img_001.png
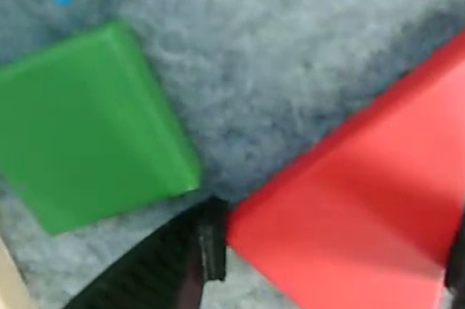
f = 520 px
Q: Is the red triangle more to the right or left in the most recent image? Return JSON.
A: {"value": "right"}
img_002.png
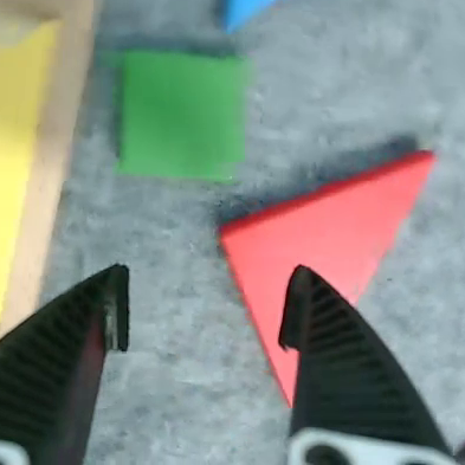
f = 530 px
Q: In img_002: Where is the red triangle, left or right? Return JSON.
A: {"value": "right"}
